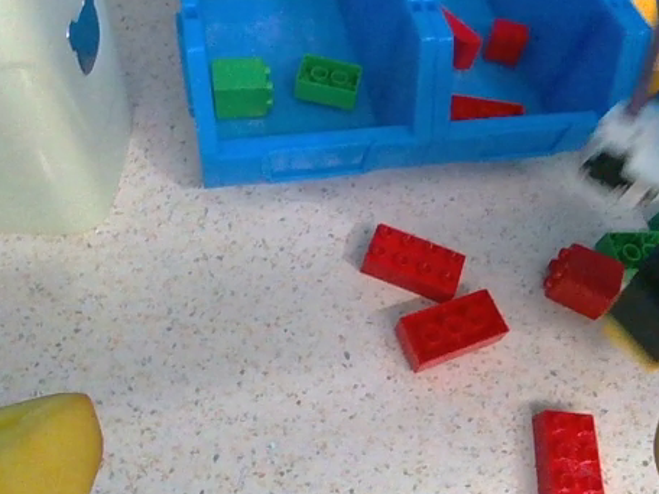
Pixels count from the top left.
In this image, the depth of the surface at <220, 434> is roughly 32.7 cm.
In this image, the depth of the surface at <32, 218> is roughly 35.5 cm.
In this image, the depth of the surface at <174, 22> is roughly 48.3 cm.
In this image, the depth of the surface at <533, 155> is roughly 42.4 cm.
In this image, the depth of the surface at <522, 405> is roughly 35.1 cm.
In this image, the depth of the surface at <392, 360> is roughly 35.7 cm.
